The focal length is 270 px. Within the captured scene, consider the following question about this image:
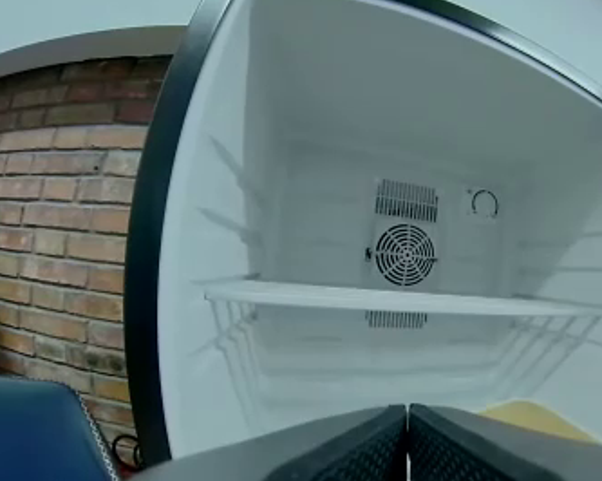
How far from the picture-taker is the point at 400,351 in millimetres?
337

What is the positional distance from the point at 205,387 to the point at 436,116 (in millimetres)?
312

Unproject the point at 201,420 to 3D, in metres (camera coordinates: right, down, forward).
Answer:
(-0.071, 0.111, 0.163)

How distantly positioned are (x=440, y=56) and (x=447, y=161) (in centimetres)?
19.1

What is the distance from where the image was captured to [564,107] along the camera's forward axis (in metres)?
0.160

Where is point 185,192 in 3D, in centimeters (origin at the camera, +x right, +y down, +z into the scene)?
(-6.0, -2.5, 14.8)

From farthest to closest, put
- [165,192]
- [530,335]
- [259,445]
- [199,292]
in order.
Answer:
[530,335] > [199,292] > [165,192] > [259,445]

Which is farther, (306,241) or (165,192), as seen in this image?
(306,241)

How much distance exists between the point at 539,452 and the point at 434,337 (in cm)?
32.8

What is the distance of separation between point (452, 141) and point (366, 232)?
159mm

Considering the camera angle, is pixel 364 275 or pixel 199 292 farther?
pixel 364 275

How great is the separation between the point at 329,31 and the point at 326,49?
0.019 metres

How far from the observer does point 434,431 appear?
0.070 m

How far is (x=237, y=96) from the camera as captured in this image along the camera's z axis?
187 millimetres

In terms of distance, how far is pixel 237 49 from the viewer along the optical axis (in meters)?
0.168

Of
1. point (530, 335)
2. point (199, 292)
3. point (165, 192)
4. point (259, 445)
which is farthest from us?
point (530, 335)

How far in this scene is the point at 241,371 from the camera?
0.257 meters

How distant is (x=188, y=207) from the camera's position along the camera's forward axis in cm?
15.2

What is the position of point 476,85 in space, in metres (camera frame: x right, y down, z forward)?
(0.137, -0.140, 0.187)

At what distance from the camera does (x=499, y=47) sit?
0.145 metres

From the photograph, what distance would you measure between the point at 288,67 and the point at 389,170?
190mm

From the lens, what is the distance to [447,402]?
0.321m

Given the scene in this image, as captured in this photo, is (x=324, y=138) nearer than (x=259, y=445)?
No
